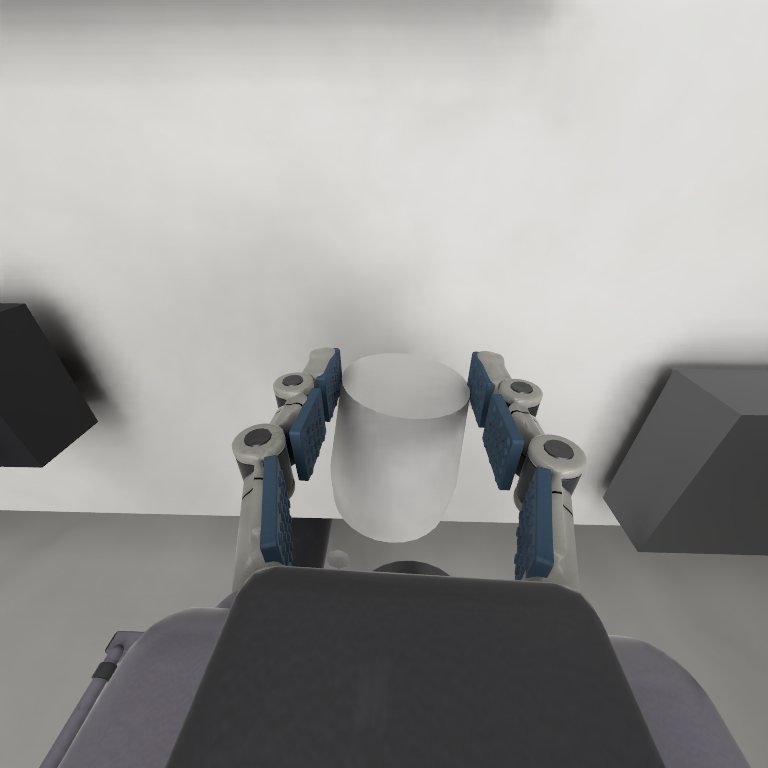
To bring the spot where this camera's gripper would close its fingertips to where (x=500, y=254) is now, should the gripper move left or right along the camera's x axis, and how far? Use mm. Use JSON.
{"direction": "right", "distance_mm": 75}

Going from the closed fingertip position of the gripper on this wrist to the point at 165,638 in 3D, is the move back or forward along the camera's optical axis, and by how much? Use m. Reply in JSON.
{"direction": "back", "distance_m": 0.098}

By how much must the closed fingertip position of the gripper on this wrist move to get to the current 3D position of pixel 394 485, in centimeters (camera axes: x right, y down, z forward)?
(-0.4, 4.2, 0.1)

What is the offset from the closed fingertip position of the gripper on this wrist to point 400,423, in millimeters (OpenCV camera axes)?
(-2, 14, -13)

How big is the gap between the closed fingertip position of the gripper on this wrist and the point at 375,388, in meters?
0.013

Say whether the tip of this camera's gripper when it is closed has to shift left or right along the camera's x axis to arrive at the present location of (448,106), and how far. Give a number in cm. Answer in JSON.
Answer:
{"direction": "right", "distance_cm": 2.9}

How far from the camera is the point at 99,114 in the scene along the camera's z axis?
196 millimetres

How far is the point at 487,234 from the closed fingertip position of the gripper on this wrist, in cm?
15.1

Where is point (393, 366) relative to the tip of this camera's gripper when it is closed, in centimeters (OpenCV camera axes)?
(-0.4, -1.1, 2.3)

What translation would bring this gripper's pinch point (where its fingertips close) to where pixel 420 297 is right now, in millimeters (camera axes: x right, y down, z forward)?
(20, -69, 111)

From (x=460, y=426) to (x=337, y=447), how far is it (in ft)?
0.194

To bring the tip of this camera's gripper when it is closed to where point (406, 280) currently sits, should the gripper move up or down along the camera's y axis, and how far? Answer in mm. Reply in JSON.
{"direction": "up", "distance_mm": 80}

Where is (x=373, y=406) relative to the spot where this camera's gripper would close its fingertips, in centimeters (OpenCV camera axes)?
(-1.3, 0.7, -0.9)

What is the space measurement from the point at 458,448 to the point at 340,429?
5.5cm

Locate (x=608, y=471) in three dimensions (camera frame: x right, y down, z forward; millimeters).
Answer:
(242, 94, 347)

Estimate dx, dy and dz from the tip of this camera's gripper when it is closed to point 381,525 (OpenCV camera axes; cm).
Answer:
(-1.0, 6.6, 1.4)

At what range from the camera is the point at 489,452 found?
0.118m

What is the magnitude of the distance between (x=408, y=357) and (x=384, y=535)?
3.58 inches

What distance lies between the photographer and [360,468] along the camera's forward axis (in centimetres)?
14.3

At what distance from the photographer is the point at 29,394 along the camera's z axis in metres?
0.237
